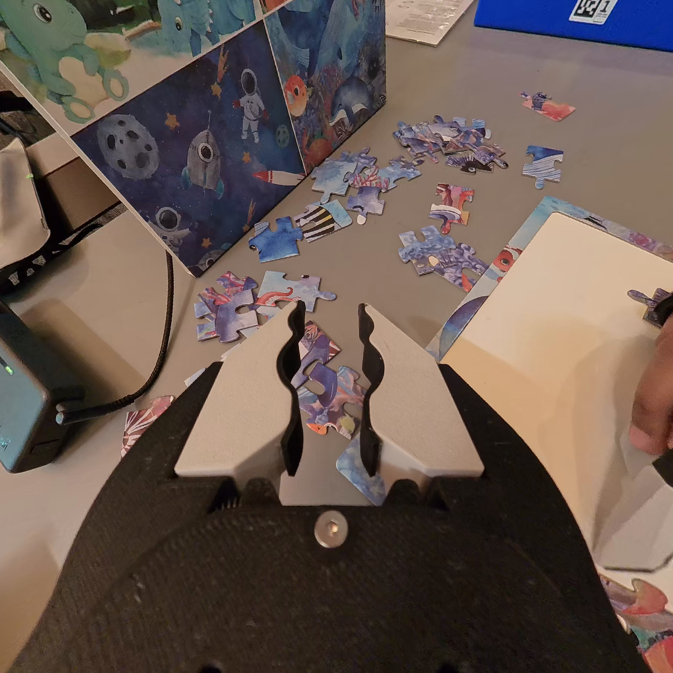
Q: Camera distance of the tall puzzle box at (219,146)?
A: 20 centimetres
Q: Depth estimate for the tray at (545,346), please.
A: 20 centimetres
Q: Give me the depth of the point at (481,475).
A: 6 centimetres
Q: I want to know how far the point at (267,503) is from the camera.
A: 6 centimetres
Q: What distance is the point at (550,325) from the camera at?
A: 21 centimetres
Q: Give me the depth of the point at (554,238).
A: 24 centimetres
